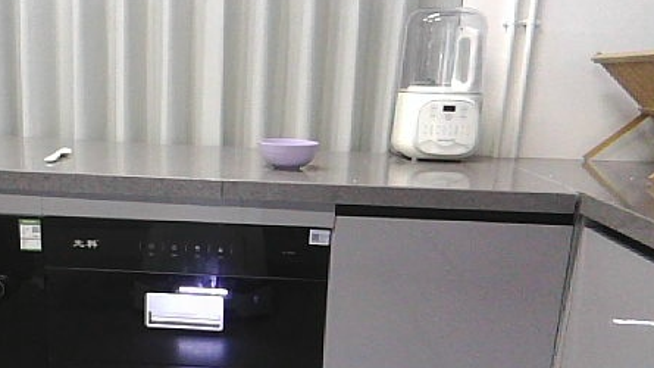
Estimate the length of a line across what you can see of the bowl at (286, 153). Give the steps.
True size ≈ 10.9 cm
Endpoints: (262, 153), (313, 153)
Size in pixels = 313 − 262 = 51 px
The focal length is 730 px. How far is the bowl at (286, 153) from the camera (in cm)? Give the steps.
Distance from the camera = focal length × true size / size in pixels = 730 × 10.9 / 51 = 156.0 cm
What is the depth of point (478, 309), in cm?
145.8
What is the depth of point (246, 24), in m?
1.963
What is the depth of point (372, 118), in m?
2.008
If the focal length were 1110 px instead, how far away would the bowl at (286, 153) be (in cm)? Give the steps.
Distance from the camera = focal length × true size / size in pixels = 1110 × 10.9 / 51 = 237.2 cm
